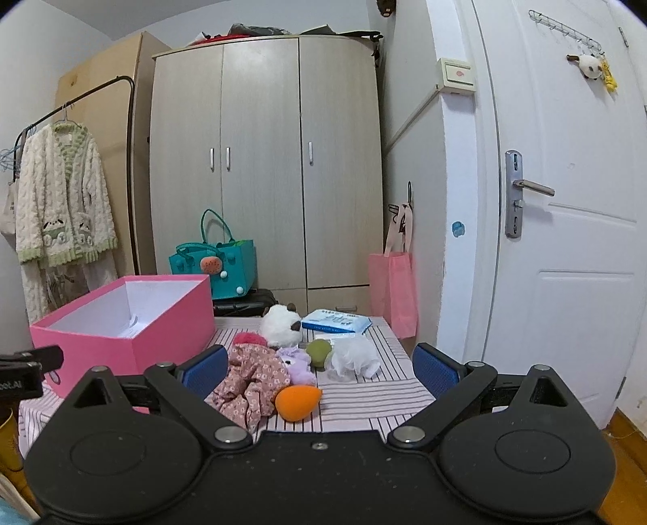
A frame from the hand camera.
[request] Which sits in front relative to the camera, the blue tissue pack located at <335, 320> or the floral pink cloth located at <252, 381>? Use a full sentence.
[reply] Between the blue tissue pack located at <335, 320> and the floral pink cloth located at <252, 381>, the one closer to the camera is the floral pink cloth.
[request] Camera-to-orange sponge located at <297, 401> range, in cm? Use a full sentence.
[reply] From the look of it, the orange sponge located at <297, 401> is 30.5 cm from the camera.
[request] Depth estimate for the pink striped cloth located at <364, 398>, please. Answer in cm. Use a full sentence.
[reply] The pink striped cloth located at <364, 398> has a depth from the camera of 35.3 cm.
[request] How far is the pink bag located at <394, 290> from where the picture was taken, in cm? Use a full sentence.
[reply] The pink bag located at <394, 290> lies at roughly 88.4 cm from the camera.
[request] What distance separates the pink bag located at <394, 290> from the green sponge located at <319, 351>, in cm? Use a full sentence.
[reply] Going straight from the pink bag located at <394, 290> to the green sponge located at <319, 351> covers 52.0 cm.
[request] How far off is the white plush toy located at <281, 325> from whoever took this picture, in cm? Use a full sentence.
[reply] Relative to the camera, the white plush toy located at <281, 325> sits at a depth of 45.4 cm.
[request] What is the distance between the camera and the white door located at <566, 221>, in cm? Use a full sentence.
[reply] The white door located at <566, 221> sits 60.6 cm from the camera.
